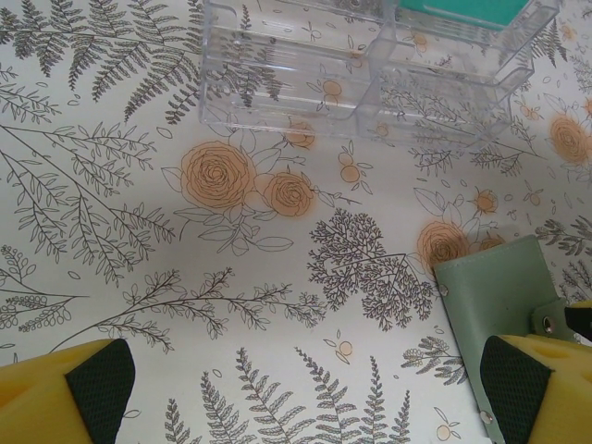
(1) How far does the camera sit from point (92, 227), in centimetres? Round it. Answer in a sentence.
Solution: Looking through the camera, point (92, 227) is about 17cm away.
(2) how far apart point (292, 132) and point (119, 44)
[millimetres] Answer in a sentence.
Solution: distance from point (292, 132) to point (119, 44) is roughly 108mm
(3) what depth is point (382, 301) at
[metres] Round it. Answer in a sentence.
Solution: In camera coordinates, point (382, 301) has a depth of 0.21m.
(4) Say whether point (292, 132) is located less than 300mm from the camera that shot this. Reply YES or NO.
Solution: YES
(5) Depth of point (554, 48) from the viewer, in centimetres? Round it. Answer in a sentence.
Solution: The distance between the lens and point (554, 48) is 33cm.
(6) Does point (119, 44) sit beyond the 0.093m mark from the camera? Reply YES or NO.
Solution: YES
